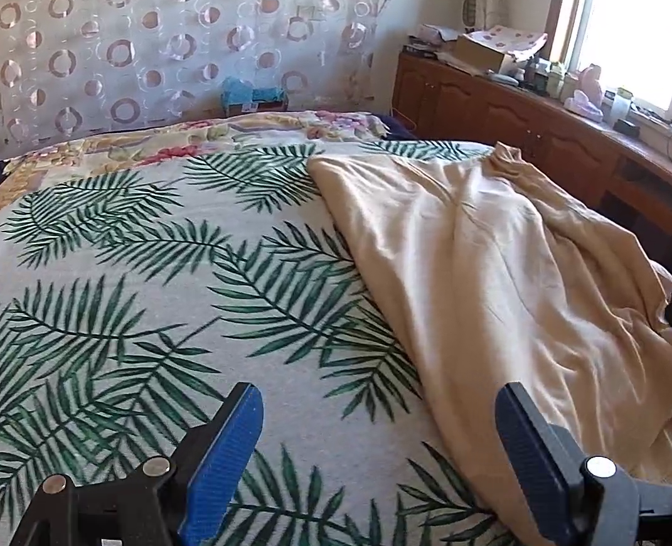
Prompt: Quick check: how far is the bed @ (136,272) from the leaf-print bedspread @ (136,310)?
[A] 0.082 m
[B] 0.040 m
[C] 0.009 m
[D] 0.019 m
Response: B

Prompt: Quick check: how far is the point at (79,169) from the point at (49,285)?
[A] 1.584 m
[B] 0.920 m
Response: B

Prompt: Quick check: how far is the point at (428,104) from the point at (642,211)?
[A] 2.651 m
[B] 1.270 m
[C] 5.533 m
Response: B

Prompt: Quick check: how far is the point at (398,32) from the point at (626,399)?
[A] 3.913 m
[B] 2.297 m
Response: B

Prompt: Estimate how far from the lens the bed @ (136,272) is.
[A] 0.255 m
[B] 0.990 m
[C] 0.502 m
[D] 0.129 m
Response: A

Prompt: Give me the depth of the point at (49,285).
[A] 0.234 m
[B] 0.158 m
[C] 0.345 m
[D] 0.508 m
Response: A

Prompt: What's the distance from my viewpoint to the point at (626,399)?
[A] 0.369 m
[B] 0.184 m
Response: B

